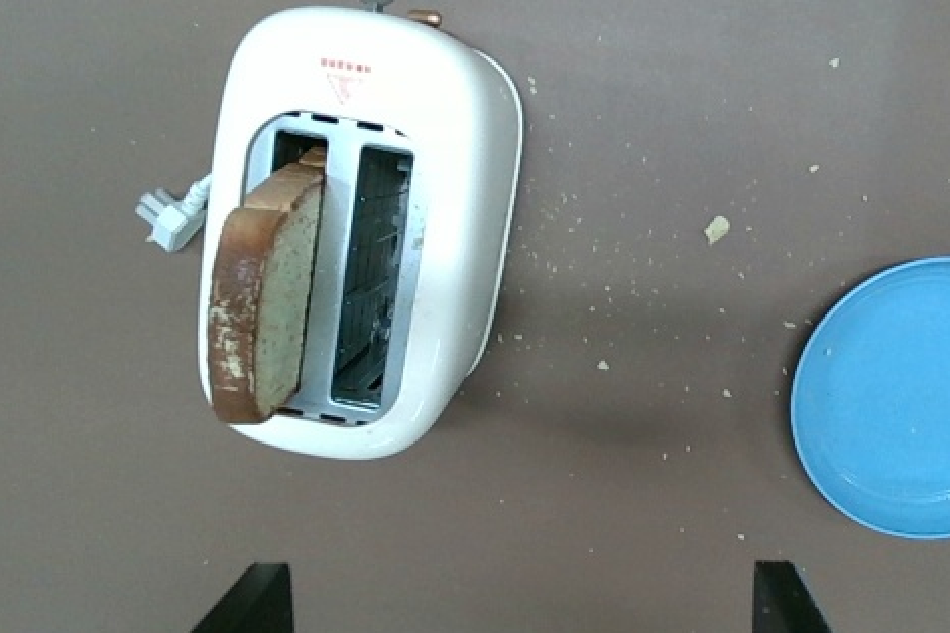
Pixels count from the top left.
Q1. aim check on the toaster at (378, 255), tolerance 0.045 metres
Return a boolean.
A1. false

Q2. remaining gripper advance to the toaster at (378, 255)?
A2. 0.266 metres

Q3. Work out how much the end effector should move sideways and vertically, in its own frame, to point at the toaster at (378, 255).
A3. 0.097 metres left, then 0.054 metres up

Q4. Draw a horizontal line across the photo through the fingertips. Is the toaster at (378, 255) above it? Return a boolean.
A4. true

